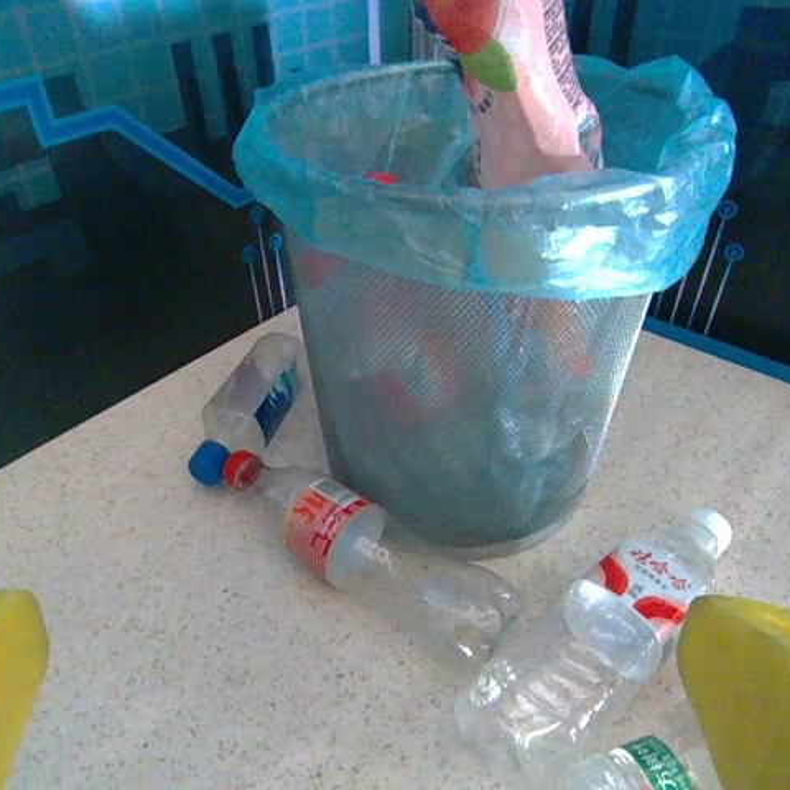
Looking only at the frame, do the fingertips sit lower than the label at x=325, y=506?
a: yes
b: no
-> a
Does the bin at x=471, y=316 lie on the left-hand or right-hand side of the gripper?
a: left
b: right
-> b
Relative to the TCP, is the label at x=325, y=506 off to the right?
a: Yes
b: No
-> b
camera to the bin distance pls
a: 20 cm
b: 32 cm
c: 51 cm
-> b
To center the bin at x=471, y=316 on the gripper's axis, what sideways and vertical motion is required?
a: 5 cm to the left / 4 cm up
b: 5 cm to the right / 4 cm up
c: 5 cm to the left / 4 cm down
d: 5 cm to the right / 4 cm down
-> d
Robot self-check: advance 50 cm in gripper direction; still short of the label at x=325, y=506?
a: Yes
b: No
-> b
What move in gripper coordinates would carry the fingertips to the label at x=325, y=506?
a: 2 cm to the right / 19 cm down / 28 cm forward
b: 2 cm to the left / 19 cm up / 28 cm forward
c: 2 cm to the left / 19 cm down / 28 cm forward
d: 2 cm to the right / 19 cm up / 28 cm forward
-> c
